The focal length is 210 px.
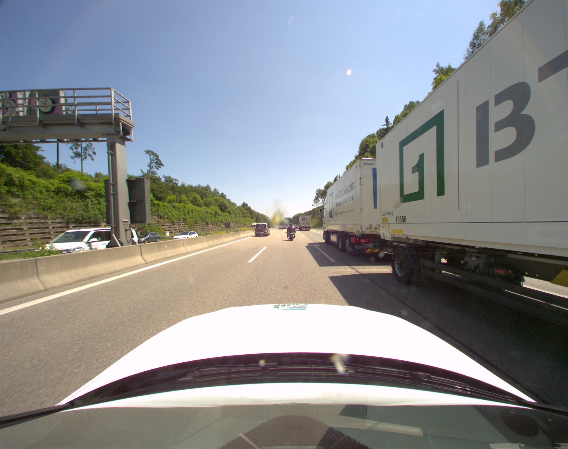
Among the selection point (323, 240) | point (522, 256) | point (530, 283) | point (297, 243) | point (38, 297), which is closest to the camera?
point (530, 283)

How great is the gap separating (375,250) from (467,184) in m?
4.55

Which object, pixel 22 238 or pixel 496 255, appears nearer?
pixel 496 255

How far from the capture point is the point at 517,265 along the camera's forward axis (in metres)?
2.92

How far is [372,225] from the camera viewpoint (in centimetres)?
756

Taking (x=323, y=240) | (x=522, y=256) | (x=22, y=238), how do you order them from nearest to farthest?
1. (x=522, y=256)
2. (x=323, y=240)
3. (x=22, y=238)

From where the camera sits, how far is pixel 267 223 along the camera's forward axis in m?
30.1

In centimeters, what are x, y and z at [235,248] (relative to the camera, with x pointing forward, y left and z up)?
(1409, 348, -169)

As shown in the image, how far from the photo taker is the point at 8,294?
4505 mm

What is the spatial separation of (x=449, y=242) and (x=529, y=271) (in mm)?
990

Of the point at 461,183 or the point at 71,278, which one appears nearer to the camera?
the point at 461,183

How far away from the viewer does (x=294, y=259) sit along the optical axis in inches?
369

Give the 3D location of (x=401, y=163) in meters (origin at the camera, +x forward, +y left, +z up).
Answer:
(5.20, -2.77, 1.45)

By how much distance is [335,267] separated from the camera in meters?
7.51

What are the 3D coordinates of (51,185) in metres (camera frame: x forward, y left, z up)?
(27.51, 30.61, 4.84)

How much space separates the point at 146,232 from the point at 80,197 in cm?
2564

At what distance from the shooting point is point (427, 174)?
4.22 m

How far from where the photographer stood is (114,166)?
864 centimetres

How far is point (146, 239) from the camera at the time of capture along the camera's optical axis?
1502 centimetres

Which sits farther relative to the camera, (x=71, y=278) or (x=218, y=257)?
(x=218, y=257)

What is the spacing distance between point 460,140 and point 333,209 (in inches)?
384

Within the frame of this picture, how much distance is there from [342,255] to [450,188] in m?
7.13

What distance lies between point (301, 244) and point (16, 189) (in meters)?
32.3
